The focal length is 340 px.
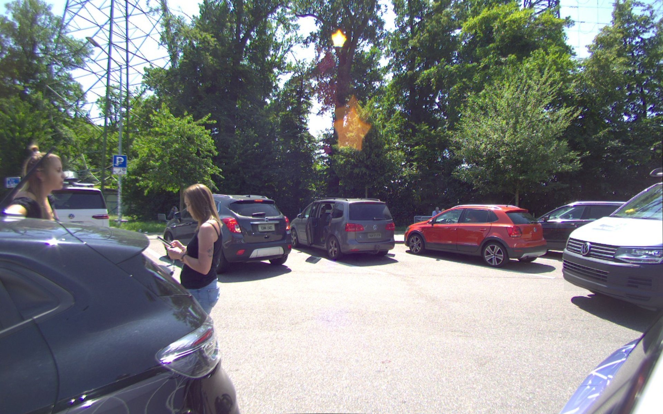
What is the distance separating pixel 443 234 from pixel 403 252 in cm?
142

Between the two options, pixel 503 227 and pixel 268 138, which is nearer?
pixel 503 227

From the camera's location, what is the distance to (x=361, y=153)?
17.7 metres

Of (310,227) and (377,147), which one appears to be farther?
(377,147)

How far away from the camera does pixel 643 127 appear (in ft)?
63.2

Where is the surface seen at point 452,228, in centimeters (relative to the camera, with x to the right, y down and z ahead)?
(341, 67, 927)

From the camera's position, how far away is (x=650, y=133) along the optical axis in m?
21.0

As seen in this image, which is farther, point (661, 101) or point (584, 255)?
point (661, 101)

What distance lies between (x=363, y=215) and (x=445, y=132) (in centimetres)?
1768

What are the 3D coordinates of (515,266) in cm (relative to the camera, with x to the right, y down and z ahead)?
(448, 145, 814)

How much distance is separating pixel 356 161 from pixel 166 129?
1026 centimetres

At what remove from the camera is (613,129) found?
21331mm

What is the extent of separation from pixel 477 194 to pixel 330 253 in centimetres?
1742

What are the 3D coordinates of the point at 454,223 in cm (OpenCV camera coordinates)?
(347, 53, 929)

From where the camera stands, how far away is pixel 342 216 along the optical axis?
9.02 metres

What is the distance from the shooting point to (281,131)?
89.8 ft

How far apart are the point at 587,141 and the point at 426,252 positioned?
16.0 m

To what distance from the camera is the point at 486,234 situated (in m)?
8.47

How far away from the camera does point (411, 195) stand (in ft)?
84.0

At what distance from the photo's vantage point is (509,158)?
18137 mm

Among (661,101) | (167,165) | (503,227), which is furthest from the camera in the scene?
(661,101)

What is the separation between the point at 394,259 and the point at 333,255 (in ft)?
5.32

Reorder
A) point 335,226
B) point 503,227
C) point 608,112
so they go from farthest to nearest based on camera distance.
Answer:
point 608,112, point 335,226, point 503,227
